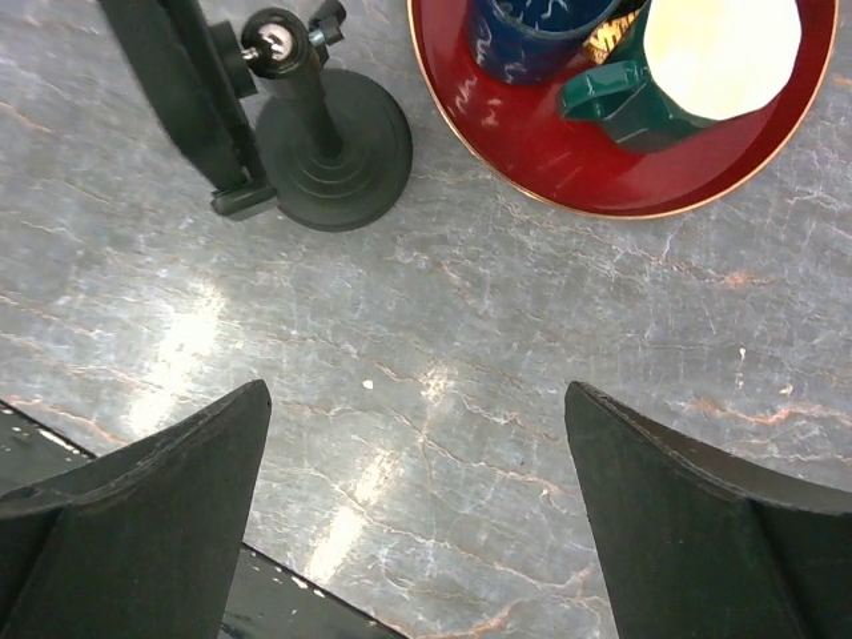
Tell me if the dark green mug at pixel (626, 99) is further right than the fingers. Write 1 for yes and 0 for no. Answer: 1
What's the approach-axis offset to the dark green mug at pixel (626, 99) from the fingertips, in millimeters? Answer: 214 millimeters
